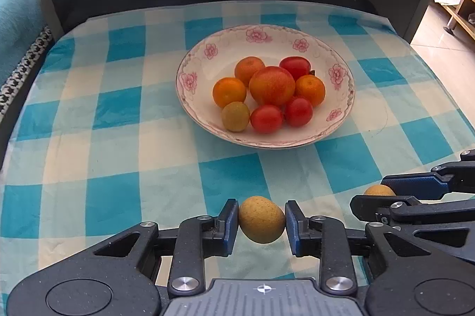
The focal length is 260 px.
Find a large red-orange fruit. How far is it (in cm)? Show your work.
Location: (271, 85)
Edge pixels: (249, 83), (294, 87)
Apparent size = sqrt((294 - 249)^2 + (87 - 83)^2) = 45 px
Physical size ≈ 4.3 cm
Depth = focal length * physical size / apparent size = 260 * 4.3 / 45 = 24.8 cm
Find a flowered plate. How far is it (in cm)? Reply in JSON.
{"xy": [212, 58], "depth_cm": 29.0}
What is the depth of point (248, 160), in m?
0.240
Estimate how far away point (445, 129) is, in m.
0.273
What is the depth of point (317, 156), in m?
0.248
